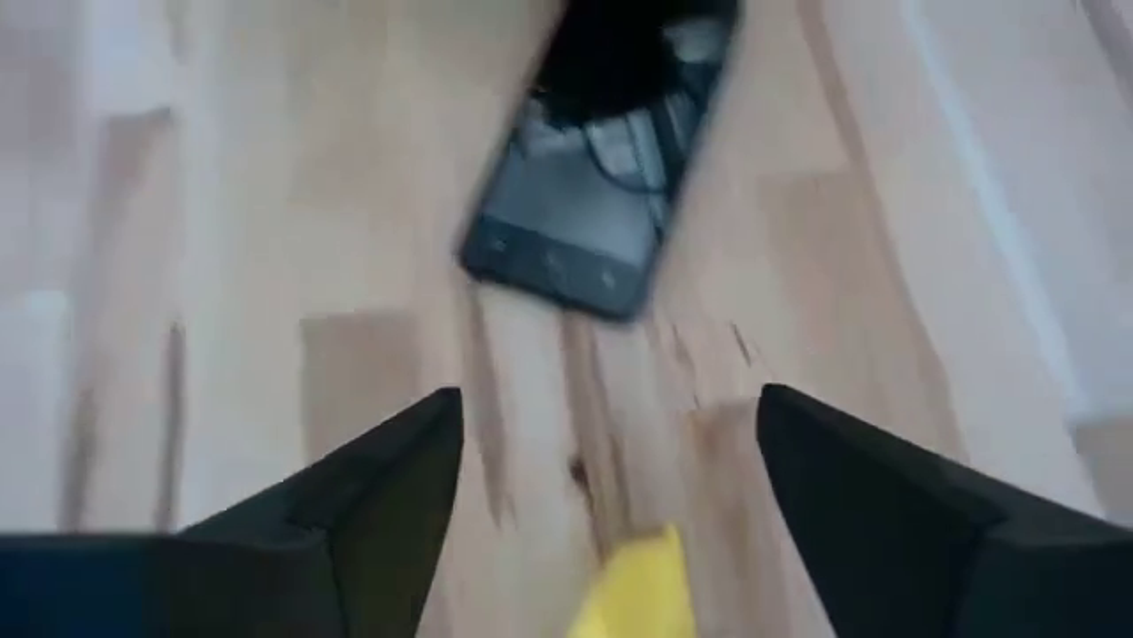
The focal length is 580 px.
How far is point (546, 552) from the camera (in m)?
0.189
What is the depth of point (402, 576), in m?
0.076
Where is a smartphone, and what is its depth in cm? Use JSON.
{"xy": [593, 185], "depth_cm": 21.7}
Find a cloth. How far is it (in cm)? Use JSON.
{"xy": [636, 585], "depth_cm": 16.9}
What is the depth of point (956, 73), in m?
0.232
